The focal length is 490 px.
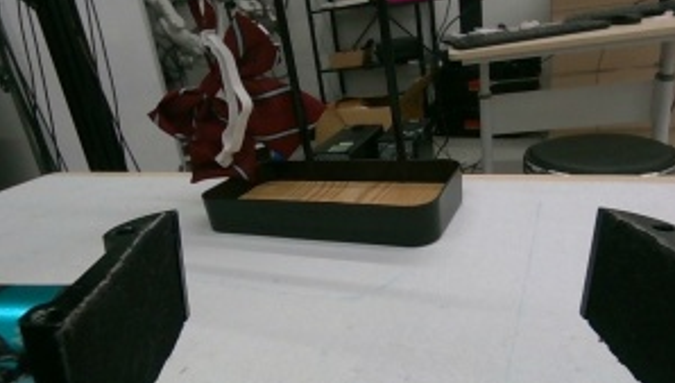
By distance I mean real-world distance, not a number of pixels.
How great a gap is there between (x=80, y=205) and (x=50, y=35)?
100.8 cm

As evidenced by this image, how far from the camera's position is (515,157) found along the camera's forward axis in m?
2.438

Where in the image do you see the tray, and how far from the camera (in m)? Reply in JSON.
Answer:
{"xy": [334, 211], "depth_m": 0.345}

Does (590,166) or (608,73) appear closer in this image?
(590,166)

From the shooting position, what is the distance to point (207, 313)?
0.935ft

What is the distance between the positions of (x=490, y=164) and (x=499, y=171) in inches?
16.57

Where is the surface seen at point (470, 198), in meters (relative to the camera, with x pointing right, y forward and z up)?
(0.104, 0.390, -0.006)

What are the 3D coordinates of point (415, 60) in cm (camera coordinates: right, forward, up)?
(45.9, 294.5, 77.0)

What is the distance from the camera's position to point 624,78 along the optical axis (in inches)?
88.64

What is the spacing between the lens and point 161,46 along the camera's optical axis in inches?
112.34

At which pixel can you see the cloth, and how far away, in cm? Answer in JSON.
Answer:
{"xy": [232, 116], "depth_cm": 39.9}

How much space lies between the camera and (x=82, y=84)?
1.362m

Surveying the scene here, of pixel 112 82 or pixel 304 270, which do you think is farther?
pixel 112 82

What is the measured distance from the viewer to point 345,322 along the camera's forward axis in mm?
257

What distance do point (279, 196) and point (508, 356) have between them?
0.264 m

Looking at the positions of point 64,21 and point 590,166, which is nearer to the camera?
point 590,166

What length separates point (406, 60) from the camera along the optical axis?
296.6 cm

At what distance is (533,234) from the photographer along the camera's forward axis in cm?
31.8

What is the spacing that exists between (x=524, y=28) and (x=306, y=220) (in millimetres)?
1383
